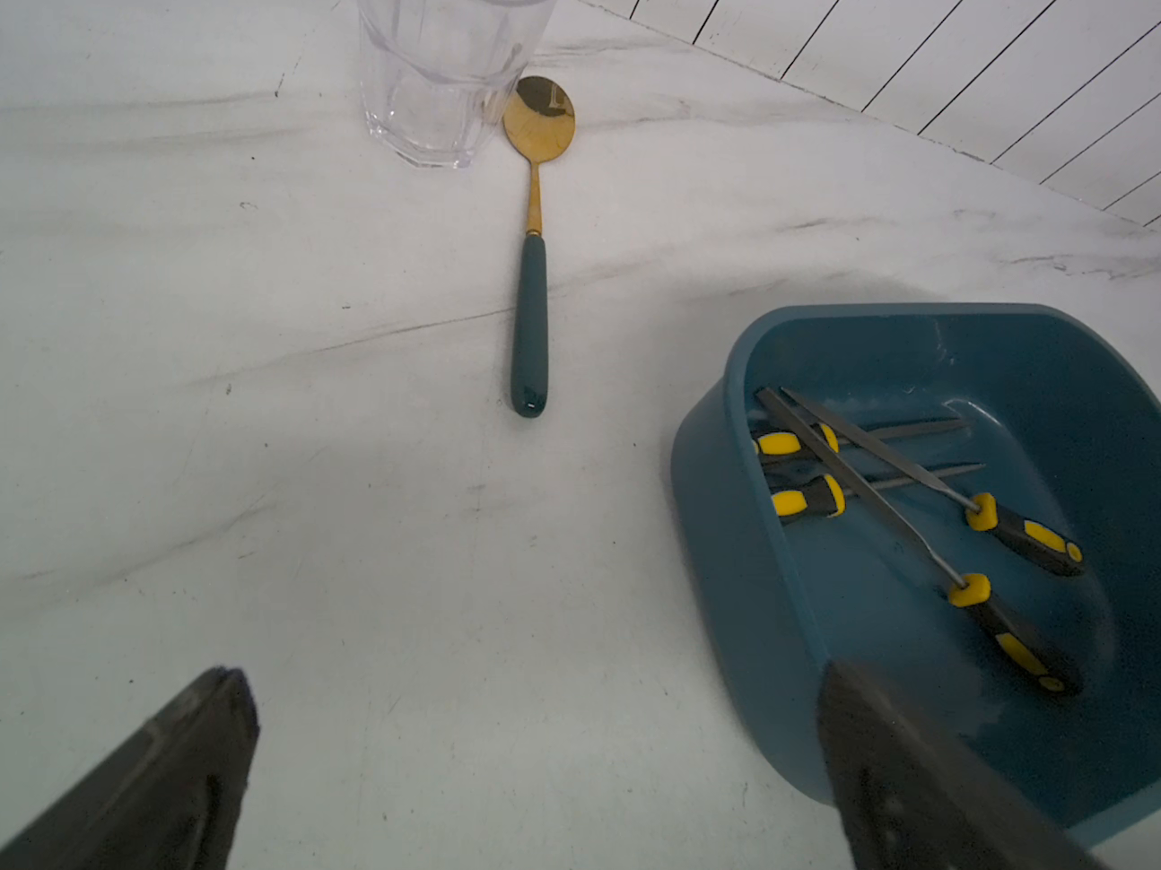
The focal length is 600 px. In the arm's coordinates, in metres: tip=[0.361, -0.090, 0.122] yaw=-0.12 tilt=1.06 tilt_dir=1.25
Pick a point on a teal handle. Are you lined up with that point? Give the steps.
Teal handle: at (532, 271)
Spot straight below the gripper: (394, 717)
Offset right in the picture ≈ 0.043 m
Offset up in the picture ≈ 0.161 m
Picture right, in the arm's axes = (cos(yaw), sin(yaw)) = (cos(-0.12), sin(-0.12)) = (0.993, -0.120)
Picture up, in the arm's axes = (-sin(yaw), cos(yaw)) = (0.120, 0.993)
Move = offset right × picture right + offset up × picture up = 0.043 × (0.993, -0.120) + 0.161 × (0.120, 0.993) = (0.062, 0.155) m
Goal = tip + move = (0.361, -0.090) + (0.062, 0.155) = (0.423, 0.065) m
Distance to move = √(0.062² + 0.155²) = 0.167 m
Lined up (within 0.02 m)? 0.167 ≥ 0.02, so no
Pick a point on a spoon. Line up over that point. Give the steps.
Spoon: at (538, 122)
Spot straight below the gripper: (394, 717)
Offset right in the picture ≈ 0.044 m
Offset up in the picture ≈ 0.246 m
Picture right, in the arm's axes = (cos(yaw), sin(yaw)) = (cos(-0.12), sin(-0.12)) = (0.993, -0.120)
Picture up, in the arm's axes = (-sin(yaw), cos(yaw)) = (0.120, 0.993)
Move = offset right × picture right + offset up × picture up = 0.044 × (0.993, -0.120) + 0.246 × (0.120, 0.993) = (0.073, 0.239) m
Goal = tip + move = (0.361, -0.090) + (0.073, 0.239) = (0.434, 0.149) m
Distance to move = √(0.073² + 0.239²) = 0.250 m
Lined up to begin with (within 0.02 m)? 0.250 ≥ 0.02, so no
